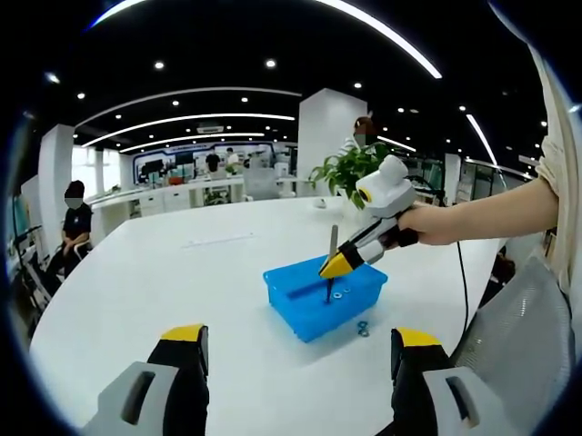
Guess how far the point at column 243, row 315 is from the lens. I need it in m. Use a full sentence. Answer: The range from the camera to the point at column 243, row 315 is 0.266m.
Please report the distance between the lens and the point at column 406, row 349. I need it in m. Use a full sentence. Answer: The point at column 406, row 349 lies at roughly 0.074m from the camera.
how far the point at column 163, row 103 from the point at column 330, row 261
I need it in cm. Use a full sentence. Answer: The estimated distance from the point at column 330, row 261 to the point at column 163, row 103 is 468.8cm.
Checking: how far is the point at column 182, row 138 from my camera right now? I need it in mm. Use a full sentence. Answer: From the lens, the point at column 182, row 138 is about 3986mm away.
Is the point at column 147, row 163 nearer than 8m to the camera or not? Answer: yes
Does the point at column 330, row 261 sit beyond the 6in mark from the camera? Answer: yes
